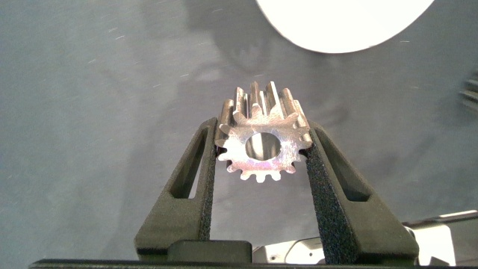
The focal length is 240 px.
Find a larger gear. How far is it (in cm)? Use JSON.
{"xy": [263, 137], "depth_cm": 10.8}
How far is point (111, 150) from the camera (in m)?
0.23
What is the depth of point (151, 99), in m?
0.20
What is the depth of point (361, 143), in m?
0.24
